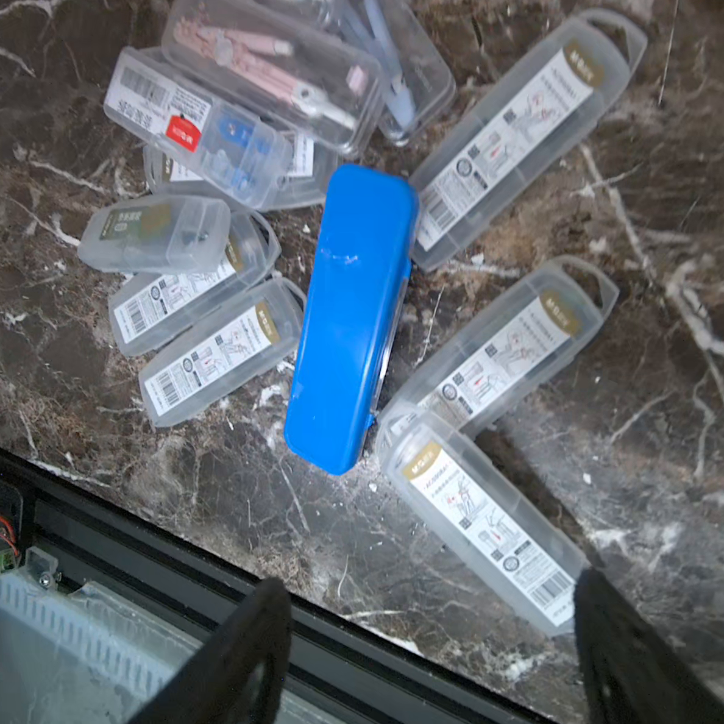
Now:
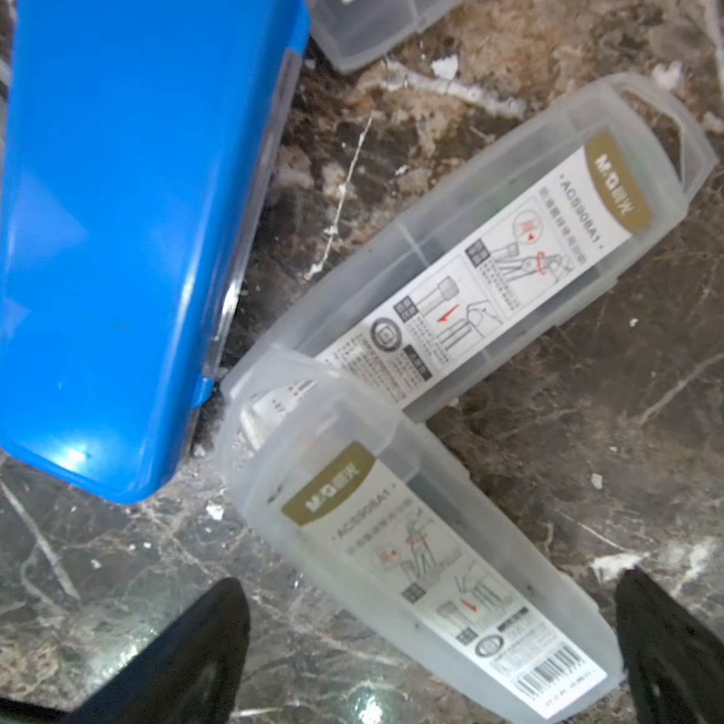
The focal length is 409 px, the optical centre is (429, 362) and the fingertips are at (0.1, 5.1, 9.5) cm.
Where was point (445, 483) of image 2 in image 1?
[477, 463]
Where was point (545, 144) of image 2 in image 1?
[521, 296]
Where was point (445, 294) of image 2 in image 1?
[476, 371]
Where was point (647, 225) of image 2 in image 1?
[579, 330]
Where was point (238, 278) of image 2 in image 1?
[384, 368]
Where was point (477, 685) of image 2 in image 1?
[509, 593]
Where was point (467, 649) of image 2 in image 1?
[498, 564]
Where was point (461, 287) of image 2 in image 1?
[484, 367]
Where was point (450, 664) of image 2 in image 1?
[490, 574]
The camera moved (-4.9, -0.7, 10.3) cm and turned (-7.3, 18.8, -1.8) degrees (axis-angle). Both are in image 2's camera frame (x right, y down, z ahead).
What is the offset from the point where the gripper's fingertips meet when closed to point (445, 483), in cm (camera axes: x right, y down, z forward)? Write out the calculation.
In image 1: (477, 463)
Lens distortion: small
Corrected for the turn = (477, 463) rotated by (7.3, -18.8, 1.8) degrees = (339, 409)
Parallax in x = 339 - 445 = -106 px
Pixels from centre = 339 - 429 = -90 px
Depth = (focal length * move right - pixels from centre * move ahead) / parallax = (409 * (-4.9) - (-90) * 10.3) / (-106) = (-2004.1 - (-927)) / (-106) = -1077.1 / (-106) = 10.2 cm
Right of the camera ~ 0.4 cm
Down from the camera ~ 2.8 cm
Offset = (right, down, depth) - fingertips = (0.4, 2.8, 10.2) - (0.1, 5.1, 9.5) = (0.3, -2.3, 0.7) cm
Between the fingers? no
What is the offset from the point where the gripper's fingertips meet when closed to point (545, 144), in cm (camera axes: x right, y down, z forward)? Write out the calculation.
In image 1: (521, 296)
Lens distortion: small
Corrected for the turn = (521, 296) rotated by (7.3, -18.8, 1.8) degrees = (389, 243)
Parallax in x = 389 - 545 = -156 px
Pixels from centre = 389 - 429 = -40 px
Depth = (focal length * move right - pixels from centre * move ahead) / parallax = (409 * (-4.9) - (-40) * 10.3) / (-156) = (-2004.1 - (-412)) / (-156) = -1592.1 / (-156) = 10.2 cm
Right of the camera ~ 2.9 cm
Down from the camera ~ -5.1 cm
Offset = (right, down, depth) - fingertips = (2.9, -5.1, 10.2) - (0.1, 5.1, 9.5) = (2.8, -10.2, 0.7) cm
Between the fingers? no
